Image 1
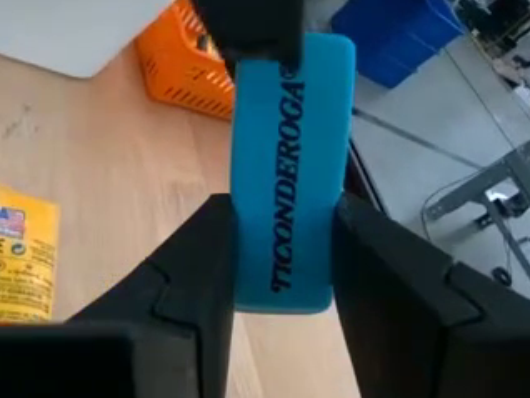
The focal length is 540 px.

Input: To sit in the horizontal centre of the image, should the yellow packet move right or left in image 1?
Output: Right.
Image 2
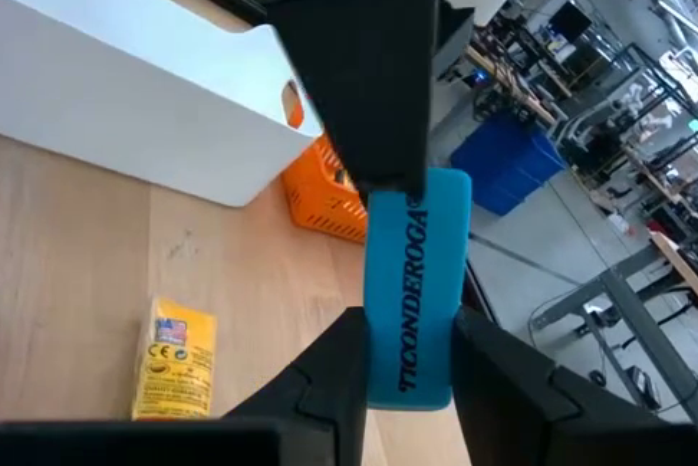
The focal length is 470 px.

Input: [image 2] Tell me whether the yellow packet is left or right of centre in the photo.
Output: Left.
